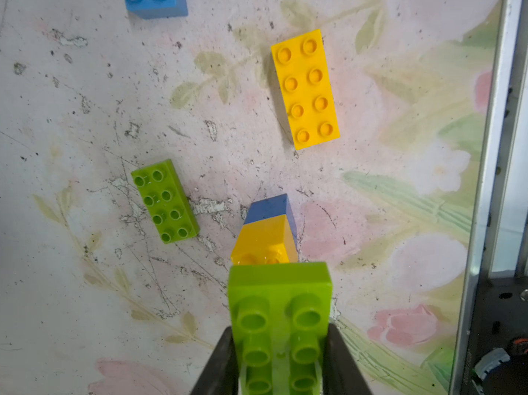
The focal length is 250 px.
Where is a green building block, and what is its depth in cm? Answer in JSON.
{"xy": [278, 295], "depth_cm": 7.5}
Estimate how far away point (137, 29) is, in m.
0.17
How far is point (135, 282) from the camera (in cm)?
24.6
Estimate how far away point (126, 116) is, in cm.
19.3
